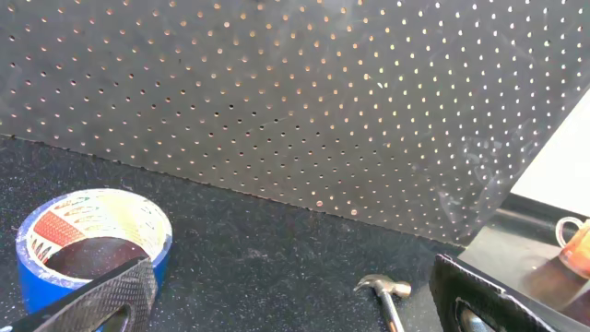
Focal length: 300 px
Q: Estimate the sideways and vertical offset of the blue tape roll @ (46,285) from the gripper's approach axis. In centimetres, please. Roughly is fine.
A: 14 centimetres left and 6 centimetres down
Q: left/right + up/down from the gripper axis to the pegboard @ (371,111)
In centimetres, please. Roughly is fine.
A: 8 centimetres right and 3 centimetres down
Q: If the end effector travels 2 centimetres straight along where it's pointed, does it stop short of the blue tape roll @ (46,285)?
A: yes
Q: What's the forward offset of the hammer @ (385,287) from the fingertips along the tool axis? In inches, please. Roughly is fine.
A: approximately 6 inches
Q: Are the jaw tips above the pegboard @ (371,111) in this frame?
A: no
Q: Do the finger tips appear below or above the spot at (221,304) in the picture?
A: above
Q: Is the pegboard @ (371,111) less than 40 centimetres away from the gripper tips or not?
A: yes
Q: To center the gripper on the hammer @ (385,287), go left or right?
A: right
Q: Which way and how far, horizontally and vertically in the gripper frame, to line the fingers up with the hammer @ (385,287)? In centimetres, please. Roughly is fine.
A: 9 centimetres right and 18 centimetres down
